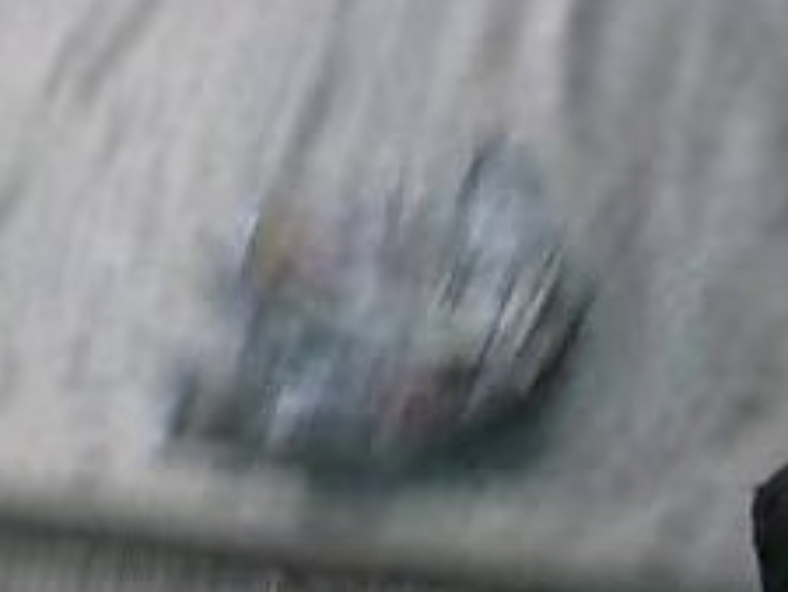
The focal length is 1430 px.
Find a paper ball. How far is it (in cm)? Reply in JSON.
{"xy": [397, 313], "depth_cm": 25.7}
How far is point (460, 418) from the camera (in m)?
0.237
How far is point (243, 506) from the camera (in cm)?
23.0
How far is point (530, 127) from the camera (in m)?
0.296
